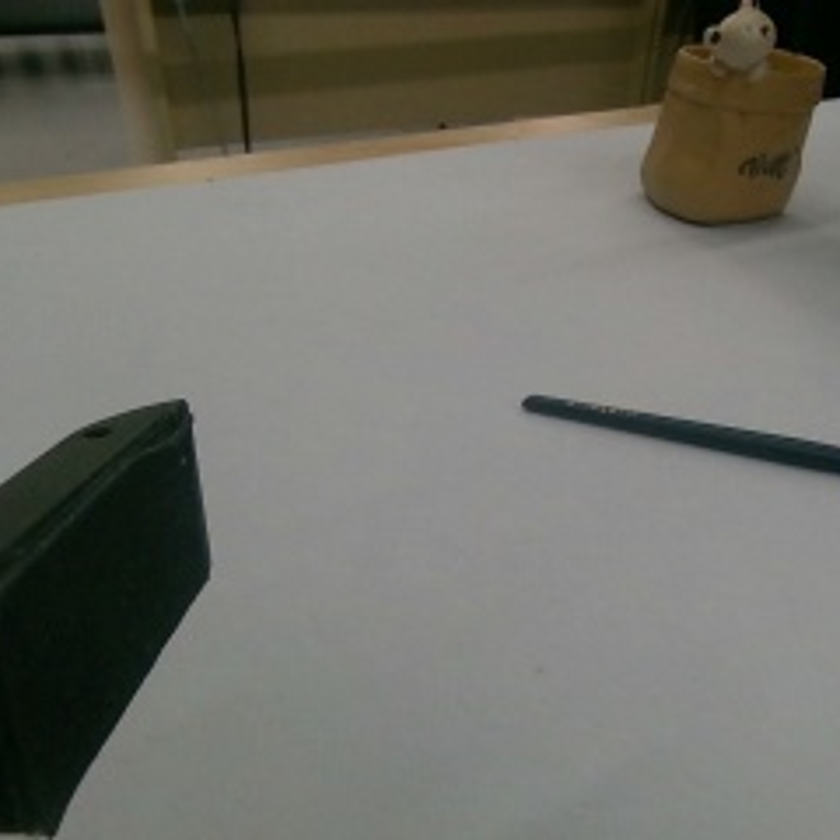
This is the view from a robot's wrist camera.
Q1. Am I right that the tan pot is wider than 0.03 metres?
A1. Yes.

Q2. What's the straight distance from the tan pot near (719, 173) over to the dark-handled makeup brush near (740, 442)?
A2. 0.197 metres.

